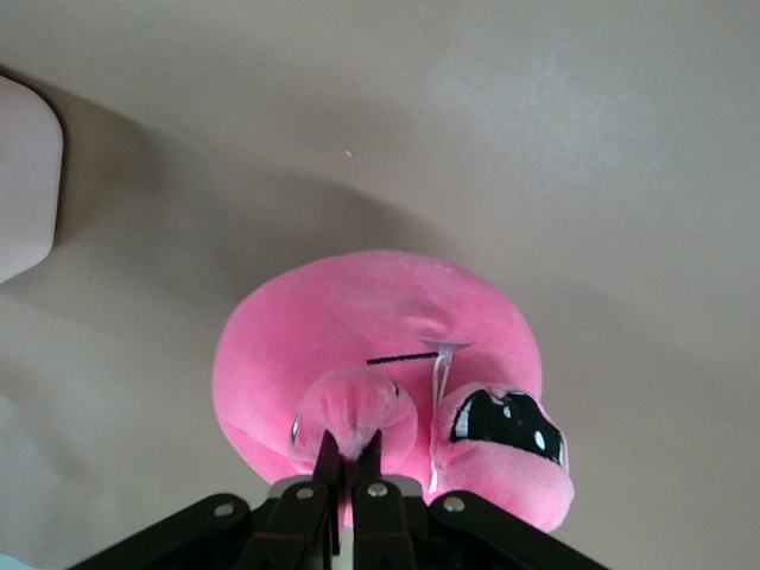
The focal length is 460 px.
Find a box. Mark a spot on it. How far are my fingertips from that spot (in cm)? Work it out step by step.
Where the fingertips would meet: pixel (352, 454), depth ≈ 16.4 cm
Box: pixel (24, 178), depth ≈ 41.1 cm
Forward = object depth − fingertip depth = 41.1 − 16.4 = 24.7 cm
Right of the fingertips ≈ -31.3 cm
Down from the fingertips ≈ -15.7 cm
Total distance = √(forward² + right² + down²) = √(24.7² + (-31.3)² + (-15.7)²) = 42.9 cm
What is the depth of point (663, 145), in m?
0.407
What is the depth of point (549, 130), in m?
0.414
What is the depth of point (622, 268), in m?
0.452
